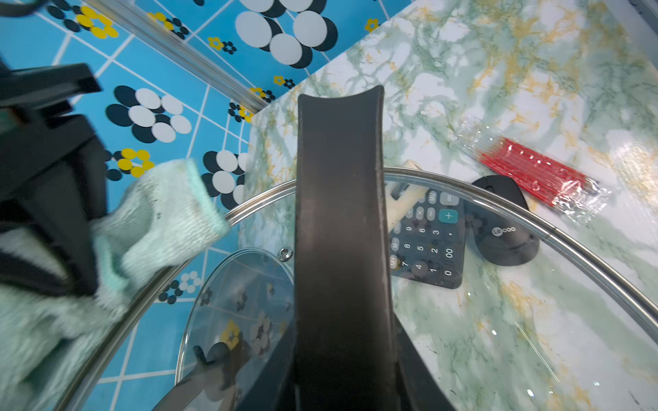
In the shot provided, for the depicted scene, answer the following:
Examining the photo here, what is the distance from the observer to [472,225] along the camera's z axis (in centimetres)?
27.9

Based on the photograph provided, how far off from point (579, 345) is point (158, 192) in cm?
35.6

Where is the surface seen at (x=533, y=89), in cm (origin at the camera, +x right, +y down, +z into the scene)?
(24.5, -12.3, 29.1)

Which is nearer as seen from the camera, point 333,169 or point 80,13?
point 333,169

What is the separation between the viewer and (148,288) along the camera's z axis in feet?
0.421

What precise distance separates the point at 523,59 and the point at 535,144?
0.391ft

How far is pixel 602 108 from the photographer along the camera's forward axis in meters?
0.249

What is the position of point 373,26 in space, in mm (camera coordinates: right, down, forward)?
(77, -362, 533)

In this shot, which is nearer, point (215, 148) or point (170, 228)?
point (170, 228)

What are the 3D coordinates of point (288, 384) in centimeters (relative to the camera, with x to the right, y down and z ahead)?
(-1.5, 5.1, 6.5)

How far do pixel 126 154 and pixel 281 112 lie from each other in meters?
0.325

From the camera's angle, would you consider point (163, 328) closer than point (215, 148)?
Yes

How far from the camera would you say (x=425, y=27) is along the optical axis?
0.412m

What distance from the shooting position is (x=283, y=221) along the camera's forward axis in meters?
0.480

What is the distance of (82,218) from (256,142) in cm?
55.1

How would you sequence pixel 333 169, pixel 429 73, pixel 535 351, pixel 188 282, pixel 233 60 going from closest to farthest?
1. pixel 333 169
2. pixel 535 351
3. pixel 429 73
4. pixel 188 282
5. pixel 233 60

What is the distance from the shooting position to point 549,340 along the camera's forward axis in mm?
223

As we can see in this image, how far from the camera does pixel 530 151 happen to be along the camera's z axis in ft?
0.899

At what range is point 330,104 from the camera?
9.8cm

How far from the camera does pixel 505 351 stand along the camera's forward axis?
0.780 ft

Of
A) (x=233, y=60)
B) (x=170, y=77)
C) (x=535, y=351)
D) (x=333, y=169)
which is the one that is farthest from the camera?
(x=233, y=60)

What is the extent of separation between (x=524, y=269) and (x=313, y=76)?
1.757ft

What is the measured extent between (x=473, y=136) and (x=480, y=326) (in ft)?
0.726
